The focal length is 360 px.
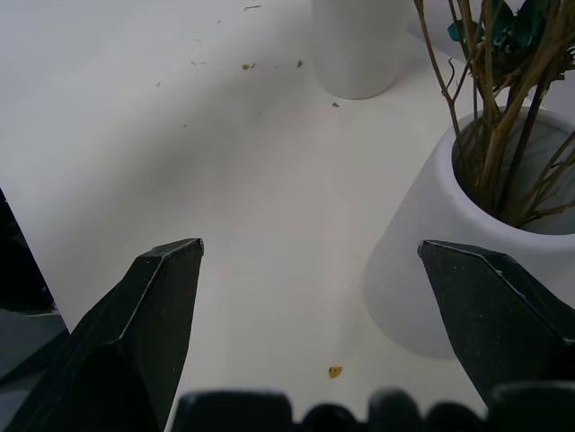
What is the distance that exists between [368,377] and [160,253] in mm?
165

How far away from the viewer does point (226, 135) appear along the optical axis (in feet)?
0.958

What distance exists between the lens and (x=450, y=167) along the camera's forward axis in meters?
0.126

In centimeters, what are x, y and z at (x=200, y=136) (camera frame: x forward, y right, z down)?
(29.3, -6.8, -6.5)

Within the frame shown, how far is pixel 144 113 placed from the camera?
30.8cm

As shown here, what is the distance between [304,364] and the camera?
0.206m

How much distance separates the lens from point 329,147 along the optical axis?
0.282 m

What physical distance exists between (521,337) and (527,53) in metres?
0.097

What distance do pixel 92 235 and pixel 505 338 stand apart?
0.261 metres

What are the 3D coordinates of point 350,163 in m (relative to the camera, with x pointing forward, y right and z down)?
(0.273, 0.052, -0.040)

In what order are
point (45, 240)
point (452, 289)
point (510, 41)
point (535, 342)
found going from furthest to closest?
point (45, 240), point (510, 41), point (452, 289), point (535, 342)

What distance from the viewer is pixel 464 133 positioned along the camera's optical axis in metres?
0.133

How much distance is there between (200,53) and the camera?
13.47 inches

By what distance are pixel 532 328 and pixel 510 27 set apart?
0.099 metres

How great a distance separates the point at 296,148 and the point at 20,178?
225 millimetres

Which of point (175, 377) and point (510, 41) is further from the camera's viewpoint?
point (510, 41)

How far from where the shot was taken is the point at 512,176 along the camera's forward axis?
136mm

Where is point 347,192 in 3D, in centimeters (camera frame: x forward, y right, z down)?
(26.1, 4.7, -1.7)

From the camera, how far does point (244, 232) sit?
0.249 m

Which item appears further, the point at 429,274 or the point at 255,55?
the point at 255,55

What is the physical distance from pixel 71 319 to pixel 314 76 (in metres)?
0.269

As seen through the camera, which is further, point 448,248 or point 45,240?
point 45,240

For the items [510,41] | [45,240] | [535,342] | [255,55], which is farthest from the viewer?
[255,55]
